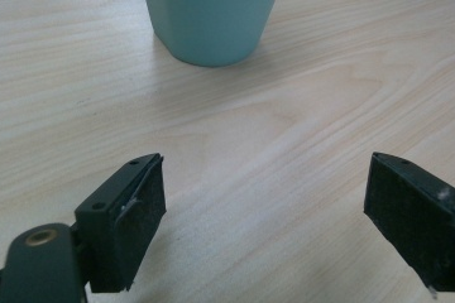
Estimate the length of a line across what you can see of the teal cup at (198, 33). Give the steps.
Actual span ~ 6.5 cm
Endpoints: (156, 33), (260, 33)
Span in pixels = 260 - 156 = 104 px
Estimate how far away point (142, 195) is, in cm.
7.9
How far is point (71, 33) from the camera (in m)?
0.17
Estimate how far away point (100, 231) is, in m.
0.06
